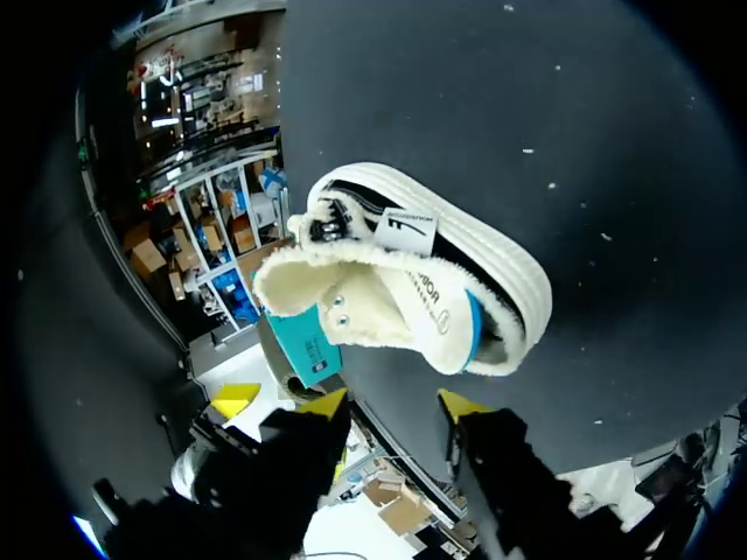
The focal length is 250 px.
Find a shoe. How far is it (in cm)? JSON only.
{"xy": [468, 303], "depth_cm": 11.8}
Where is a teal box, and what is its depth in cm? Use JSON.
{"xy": [315, 361], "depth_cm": 64.4}
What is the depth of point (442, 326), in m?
0.14
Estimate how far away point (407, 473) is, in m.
1.08
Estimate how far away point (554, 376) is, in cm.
14.4
